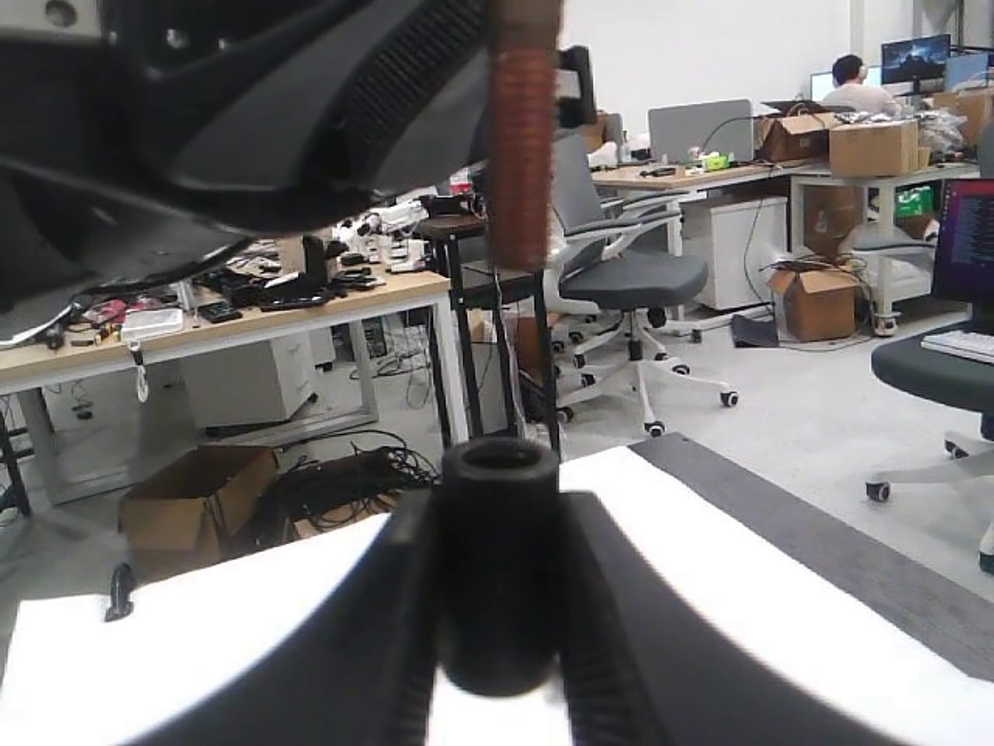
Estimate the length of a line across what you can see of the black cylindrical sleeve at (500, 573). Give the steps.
True size ≈ 3.6 cm
Opposite edges: (497, 437), (504, 696)
Size in pixels = √((504 − 497)² + (696 − 437)²) = 259 px
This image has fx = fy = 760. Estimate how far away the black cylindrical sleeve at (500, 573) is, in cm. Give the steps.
Depth = focal length × true size / size in pixels = 760 × 3.6 / 259 = 10.6 cm
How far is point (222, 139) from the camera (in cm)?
12.4
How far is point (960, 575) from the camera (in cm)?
167.3
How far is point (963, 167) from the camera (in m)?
3.00
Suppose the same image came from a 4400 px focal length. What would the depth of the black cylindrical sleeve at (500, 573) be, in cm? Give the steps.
Depth = focal length × true size / size in pixels = 4400 × 3.6 / 259 = 61.2 cm
